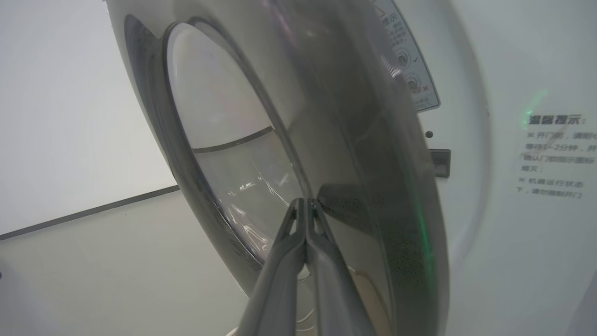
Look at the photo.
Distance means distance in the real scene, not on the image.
Prompt: What's the straight distance from pixel (495, 263) over to pixel (174, 282)?
Response: 88.2 cm

Prompt: What's the camera's distance to pixel (225, 289)?
Response: 68.0 cm

Prompt: Where along the depth axis is pixel (495, 263), counting from the camera?
Response: 13.3 cm

Prompt: Estimate the distance that separates pixel (225, 289) and pixel (513, 236).
Response: 72.7 cm

Prompt: What's the depth of pixel (174, 282) in this frame?
Response: 75.8 cm

